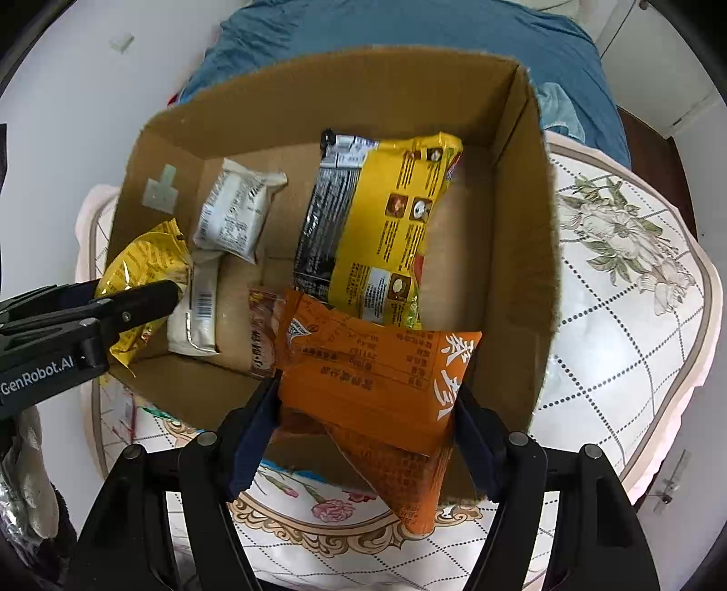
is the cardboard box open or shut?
The cardboard box is open at the top.
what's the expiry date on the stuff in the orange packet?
Can't tell from the photo.
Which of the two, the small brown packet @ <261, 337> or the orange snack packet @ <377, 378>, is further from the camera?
Ranking the small brown packet @ <261, 337> and the orange snack packet @ <377, 378> by depth, the farther comes out as the small brown packet.
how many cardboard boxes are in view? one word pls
One
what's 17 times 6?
17 times 6 is 102.
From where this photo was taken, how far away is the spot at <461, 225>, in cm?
Measured from the camera, the spot at <461, 225> is 20.8 cm away.
